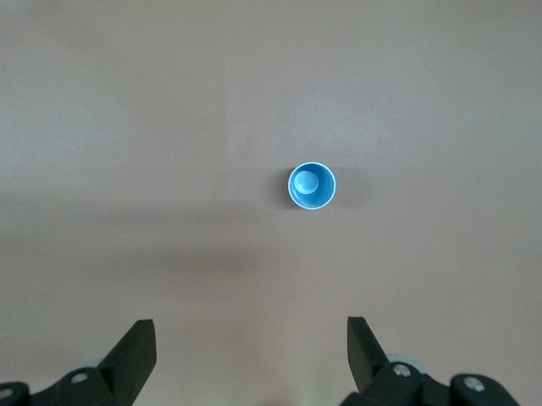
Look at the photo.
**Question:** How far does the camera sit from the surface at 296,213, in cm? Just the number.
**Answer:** 65.9

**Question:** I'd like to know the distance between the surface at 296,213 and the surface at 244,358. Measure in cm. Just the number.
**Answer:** 33.6

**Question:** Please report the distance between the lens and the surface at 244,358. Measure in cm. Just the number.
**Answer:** 70.4

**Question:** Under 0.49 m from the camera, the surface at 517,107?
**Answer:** No

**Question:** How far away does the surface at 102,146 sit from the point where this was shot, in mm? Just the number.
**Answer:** 648

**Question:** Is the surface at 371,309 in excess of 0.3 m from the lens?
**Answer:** Yes

